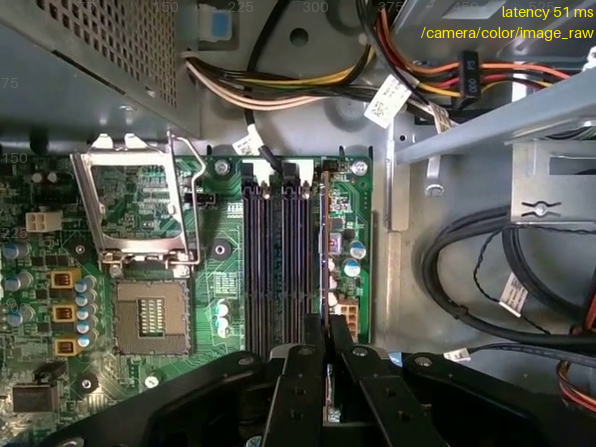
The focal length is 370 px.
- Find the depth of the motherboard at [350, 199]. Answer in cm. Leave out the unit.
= 19.6
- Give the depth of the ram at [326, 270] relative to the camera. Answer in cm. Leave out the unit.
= 19.0
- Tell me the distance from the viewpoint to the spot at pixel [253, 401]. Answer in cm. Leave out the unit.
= 10.6
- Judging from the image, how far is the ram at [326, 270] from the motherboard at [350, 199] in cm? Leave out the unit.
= 4.0
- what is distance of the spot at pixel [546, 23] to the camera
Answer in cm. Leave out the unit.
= 14.4
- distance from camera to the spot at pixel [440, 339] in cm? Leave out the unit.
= 21.6
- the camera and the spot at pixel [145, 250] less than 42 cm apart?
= Yes.
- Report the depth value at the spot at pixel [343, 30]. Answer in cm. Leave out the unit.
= 19.9
